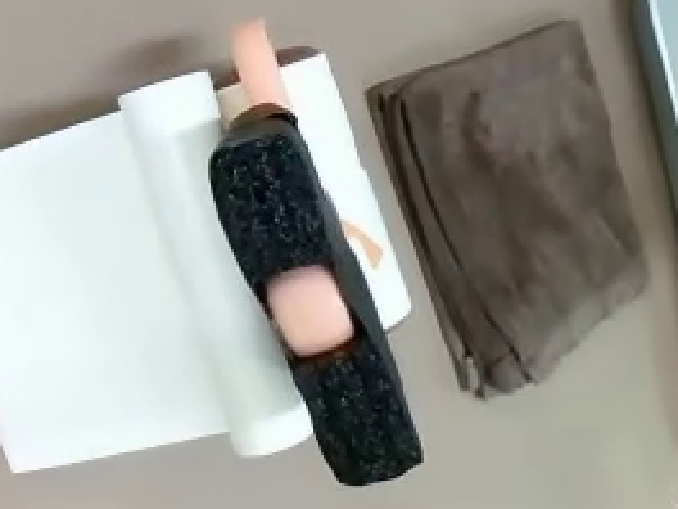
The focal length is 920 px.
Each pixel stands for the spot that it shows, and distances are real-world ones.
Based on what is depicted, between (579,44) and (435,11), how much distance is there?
11.1 centimetres

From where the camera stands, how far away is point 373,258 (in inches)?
13.12

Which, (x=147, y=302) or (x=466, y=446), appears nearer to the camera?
(x=147, y=302)

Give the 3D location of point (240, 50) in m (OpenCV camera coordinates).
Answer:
(-0.032, -0.066, 0.292)

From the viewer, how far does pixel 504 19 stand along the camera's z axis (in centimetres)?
47.9

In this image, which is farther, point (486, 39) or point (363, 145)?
point (486, 39)

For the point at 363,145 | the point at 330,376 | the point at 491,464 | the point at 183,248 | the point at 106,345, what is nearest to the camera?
the point at 330,376

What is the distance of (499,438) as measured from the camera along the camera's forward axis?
1.502ft

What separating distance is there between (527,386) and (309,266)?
0.307 m

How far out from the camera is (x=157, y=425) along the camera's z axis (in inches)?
11.10

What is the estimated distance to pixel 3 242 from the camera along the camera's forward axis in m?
0.279

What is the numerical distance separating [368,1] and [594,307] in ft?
0.684

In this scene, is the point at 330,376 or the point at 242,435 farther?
the point at 242,435

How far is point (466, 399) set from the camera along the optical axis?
1.458 feet

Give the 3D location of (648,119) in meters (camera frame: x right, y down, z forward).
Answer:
(0.197, -0.088, 0.568)

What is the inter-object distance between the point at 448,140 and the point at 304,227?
0.828ft

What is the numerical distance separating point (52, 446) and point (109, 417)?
26 millimetres

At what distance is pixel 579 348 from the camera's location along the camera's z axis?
507 mm

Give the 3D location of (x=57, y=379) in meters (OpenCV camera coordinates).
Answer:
(-0.090, 0.039, 0.286)

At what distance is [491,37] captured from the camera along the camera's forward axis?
47.2 cm

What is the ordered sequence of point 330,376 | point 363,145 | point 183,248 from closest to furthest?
point 330,376
point 183,248
point 363,145

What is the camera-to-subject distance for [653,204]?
0.566 m

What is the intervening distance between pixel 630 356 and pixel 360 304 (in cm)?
38.1
